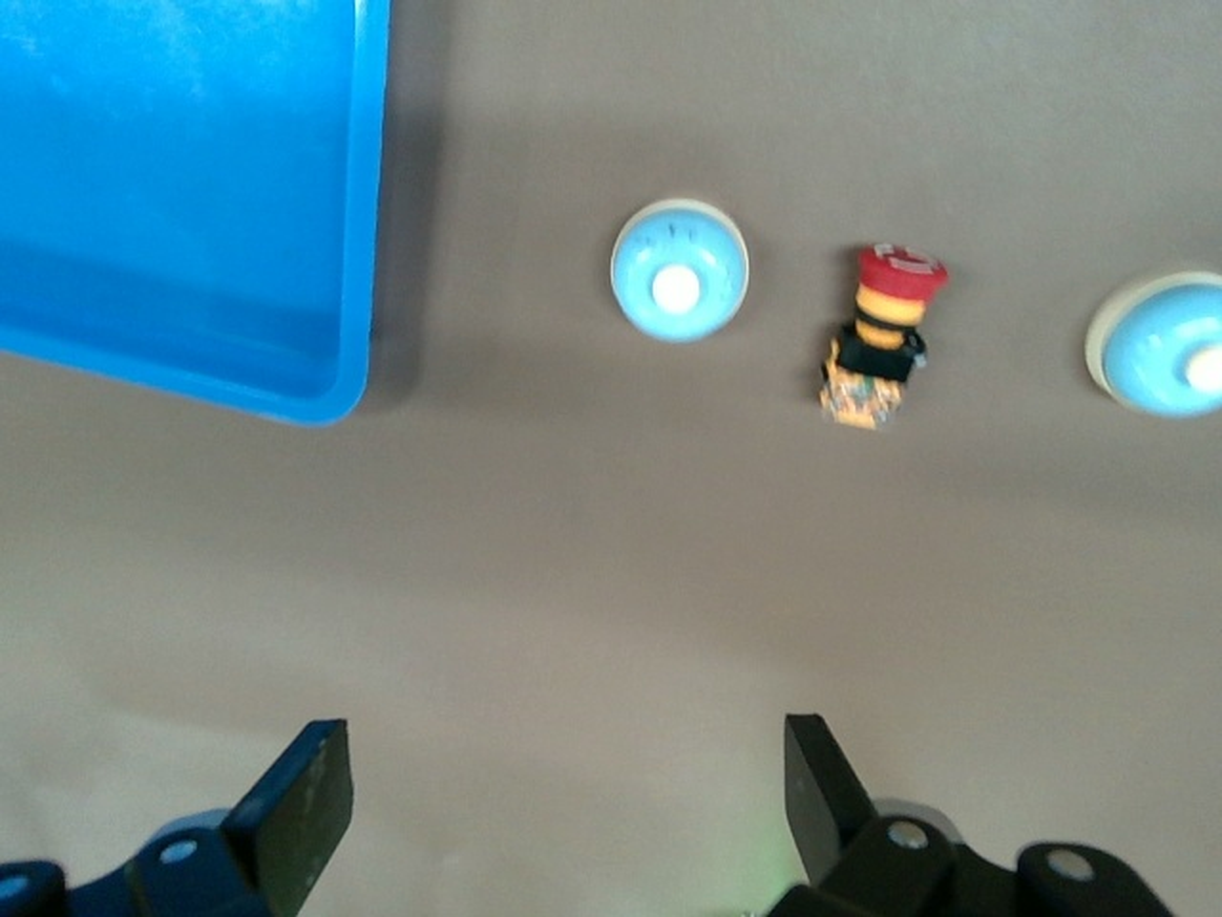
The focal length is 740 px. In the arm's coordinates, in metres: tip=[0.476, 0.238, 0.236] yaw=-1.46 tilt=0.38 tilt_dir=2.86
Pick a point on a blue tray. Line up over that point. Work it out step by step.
Blue tray: at (193, 142)
Going straight down, the gripper lands at: (659, 368)
Gap right in the picture ≈ -0.222 m
Gap up in the picture ≈ 0.108 m
Picture right, in the arm's axes = (cos(yaw), sin(yaw)) = (cos(-1.46), sin(-1.46)) = (0.111, -0.994)
Picture up, in the arm's axes = (-sin(yaw), cos(yaw)) = (0.994, 0.111)
Move = gap right × picture right + gap up × picture up = -0.222 × (0.111, -0.994) + 0.108 × (0.994, 0.111) = (0.083, 0.233) m
New position = tip + move = (0.476, 0.238) + (0.083, 0.233) = (0.559, 0.471) m
Length of the move = √(0.083² + 0.233²) = 0.247 m
Lined up before moving (within 0.02 m)? 0.247 ≥ 0.02, so no
